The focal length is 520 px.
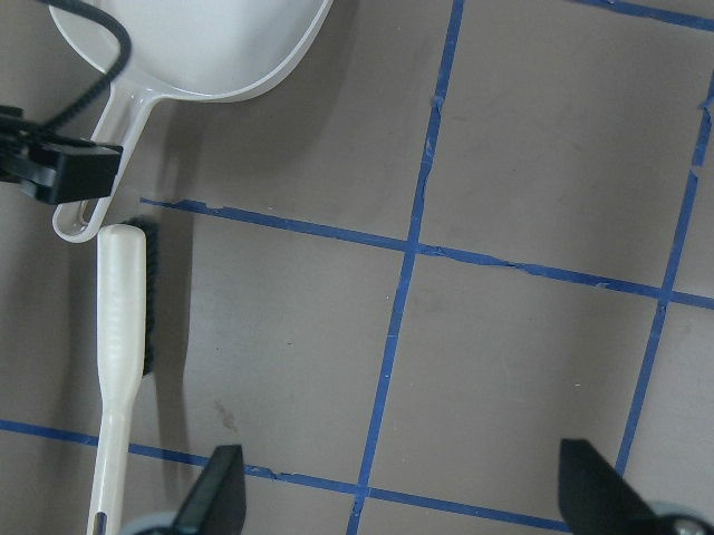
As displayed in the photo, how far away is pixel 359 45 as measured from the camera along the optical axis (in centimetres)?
45.8

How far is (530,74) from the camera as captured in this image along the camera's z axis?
0.460 metres

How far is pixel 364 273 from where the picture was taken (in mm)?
481

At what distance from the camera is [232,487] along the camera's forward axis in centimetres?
13.4

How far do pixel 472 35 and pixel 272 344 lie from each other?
33.3 centimetres

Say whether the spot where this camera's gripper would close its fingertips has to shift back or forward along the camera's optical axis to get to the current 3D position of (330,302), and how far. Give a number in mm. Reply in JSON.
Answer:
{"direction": "forward", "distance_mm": 324}

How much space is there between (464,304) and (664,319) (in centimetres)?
18.8

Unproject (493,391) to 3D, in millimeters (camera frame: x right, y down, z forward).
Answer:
(127, 118, 493)

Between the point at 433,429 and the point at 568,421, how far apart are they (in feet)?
0.424

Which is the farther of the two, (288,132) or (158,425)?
(158,425)

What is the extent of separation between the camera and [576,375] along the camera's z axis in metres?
0.491

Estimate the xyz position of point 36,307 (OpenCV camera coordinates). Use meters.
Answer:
(-0.302, 0.037, 0.484)

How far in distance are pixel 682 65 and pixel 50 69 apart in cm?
56.3

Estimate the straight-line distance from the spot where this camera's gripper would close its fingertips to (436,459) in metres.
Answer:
0.369

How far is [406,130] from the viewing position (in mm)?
466

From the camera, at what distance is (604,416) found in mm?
495

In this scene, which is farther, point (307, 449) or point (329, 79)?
point (307, 449)

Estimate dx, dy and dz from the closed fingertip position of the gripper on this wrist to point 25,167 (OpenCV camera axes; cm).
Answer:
(-20.2, -11.5, 13.5)

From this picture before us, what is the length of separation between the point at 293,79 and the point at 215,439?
345 mm

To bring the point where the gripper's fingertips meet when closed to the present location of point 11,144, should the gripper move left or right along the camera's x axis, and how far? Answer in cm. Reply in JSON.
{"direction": "left", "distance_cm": 19.6}

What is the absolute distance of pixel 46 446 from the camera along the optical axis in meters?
0.500

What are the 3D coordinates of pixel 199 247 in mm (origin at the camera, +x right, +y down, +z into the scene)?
(-148, -18, 478)

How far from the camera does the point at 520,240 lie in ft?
1.564

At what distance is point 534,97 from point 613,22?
9.3cm
